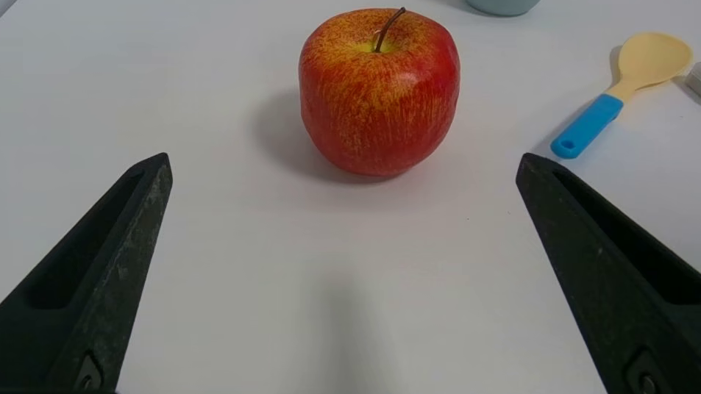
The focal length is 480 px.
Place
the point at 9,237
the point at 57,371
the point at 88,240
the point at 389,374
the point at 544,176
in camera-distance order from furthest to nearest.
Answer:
the point at 9,237 > the point at 389,374 > the point at 544,176 > the point at 88,240 > the point at 57,371

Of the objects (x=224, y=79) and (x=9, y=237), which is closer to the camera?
(x=9, y=237)

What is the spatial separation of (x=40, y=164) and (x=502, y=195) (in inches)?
9.59

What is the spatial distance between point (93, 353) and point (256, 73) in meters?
0.260

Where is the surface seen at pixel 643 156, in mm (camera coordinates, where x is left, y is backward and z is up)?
(-159, -274, 22)

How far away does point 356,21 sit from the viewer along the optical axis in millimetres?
225

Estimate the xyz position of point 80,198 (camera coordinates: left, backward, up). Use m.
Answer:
(0.136, -0.225, -0.001)

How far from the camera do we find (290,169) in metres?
0.250

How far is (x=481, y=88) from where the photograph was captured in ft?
1.020

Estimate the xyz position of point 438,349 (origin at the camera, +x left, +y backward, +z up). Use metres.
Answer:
(-0.033, -0.188, -0.058)

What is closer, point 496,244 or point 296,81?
point 496,244

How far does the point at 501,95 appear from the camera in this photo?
0.307 meters

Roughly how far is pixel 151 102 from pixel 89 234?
0.218 metres

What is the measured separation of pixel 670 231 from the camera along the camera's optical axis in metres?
0.237

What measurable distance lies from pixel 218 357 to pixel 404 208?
0.111m

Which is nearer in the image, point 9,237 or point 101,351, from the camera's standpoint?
point 101,351

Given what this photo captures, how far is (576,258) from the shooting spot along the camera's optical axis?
0.103 meters

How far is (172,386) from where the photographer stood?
0.169 m

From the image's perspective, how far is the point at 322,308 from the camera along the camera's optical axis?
7.70 inches

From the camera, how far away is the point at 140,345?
17.8 cm

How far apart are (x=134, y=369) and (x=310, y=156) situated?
0.135 meters

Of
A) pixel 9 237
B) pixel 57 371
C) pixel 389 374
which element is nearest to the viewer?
pixel 57 371

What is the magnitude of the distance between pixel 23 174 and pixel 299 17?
22.8 cm
